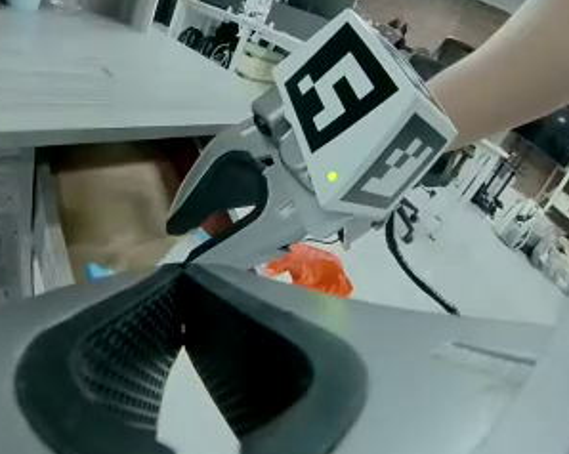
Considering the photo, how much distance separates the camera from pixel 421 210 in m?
2.54

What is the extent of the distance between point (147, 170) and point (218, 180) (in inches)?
5.55

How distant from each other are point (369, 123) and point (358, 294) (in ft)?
4.38

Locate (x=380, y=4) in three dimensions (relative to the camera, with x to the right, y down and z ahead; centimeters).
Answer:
(181.3, -330.6, 384.6)

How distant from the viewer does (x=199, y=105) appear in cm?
23.6

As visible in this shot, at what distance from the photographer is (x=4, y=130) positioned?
0.10 m

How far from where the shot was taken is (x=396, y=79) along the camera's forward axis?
12.0 centimetres

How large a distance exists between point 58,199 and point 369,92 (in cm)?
27.9

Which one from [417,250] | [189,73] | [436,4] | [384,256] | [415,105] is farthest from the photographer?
[436,4]

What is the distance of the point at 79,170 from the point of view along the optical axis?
0.817 ft

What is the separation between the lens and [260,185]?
7.91 inches

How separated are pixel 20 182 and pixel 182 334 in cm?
17.9

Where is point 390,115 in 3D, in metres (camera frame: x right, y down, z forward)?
(0.048, -0.045, 0.123)

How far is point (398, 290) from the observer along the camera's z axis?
1.56 meters

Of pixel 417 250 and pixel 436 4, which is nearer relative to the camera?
pixel 417 250

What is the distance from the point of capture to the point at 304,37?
2.16 meters

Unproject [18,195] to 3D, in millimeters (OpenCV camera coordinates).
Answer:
(-206, -9, 168)

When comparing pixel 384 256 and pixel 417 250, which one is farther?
pixel 417 250

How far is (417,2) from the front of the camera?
3.63 meters

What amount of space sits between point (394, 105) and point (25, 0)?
1.615 ft

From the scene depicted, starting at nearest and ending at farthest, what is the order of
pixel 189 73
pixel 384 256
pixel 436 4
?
pixel 189 73
pixel 384 256
pixel 436 4

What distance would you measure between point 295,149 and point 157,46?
32.3 centimetres

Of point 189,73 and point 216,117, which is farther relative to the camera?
point 189,73
